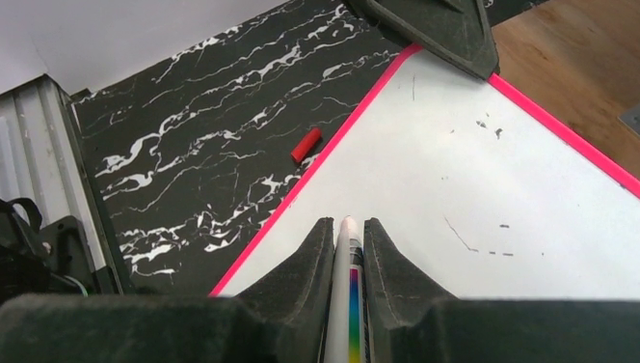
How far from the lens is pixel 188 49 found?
1.794ft

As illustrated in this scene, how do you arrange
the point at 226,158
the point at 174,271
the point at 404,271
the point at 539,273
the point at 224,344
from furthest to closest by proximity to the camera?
the point at 226,158 → the point at 174,271 → the point at 539,273 → the point at 404,271 → the point at 224,344

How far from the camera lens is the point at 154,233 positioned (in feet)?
1.37

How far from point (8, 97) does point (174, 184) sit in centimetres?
28.7

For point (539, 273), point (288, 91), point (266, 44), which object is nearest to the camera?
point (539, 273)

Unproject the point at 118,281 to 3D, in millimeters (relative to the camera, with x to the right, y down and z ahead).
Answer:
(-184, 91, 397)

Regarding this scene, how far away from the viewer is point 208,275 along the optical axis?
38.6 centimetres

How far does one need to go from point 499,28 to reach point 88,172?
489 mm

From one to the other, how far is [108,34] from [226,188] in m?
0.28

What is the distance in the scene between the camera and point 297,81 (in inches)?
19.25

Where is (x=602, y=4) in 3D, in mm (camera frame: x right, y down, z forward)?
(336, -210, 463)

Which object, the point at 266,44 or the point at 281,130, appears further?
the point at 266,44

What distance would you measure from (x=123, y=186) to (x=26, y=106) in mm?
207

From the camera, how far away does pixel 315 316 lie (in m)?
0.08

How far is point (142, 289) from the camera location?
38.9cm

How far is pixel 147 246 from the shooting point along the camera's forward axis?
1.346 feet

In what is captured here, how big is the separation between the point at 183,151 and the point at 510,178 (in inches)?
13.91

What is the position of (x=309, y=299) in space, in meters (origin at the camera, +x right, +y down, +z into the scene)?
(-0.002, 0.022, 0.079)

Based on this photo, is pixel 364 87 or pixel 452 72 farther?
pixel 364 87

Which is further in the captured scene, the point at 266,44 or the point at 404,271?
the point at 266,44

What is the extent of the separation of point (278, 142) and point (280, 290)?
0.37 meters

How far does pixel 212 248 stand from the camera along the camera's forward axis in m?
0.40

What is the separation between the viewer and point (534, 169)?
20.5cm
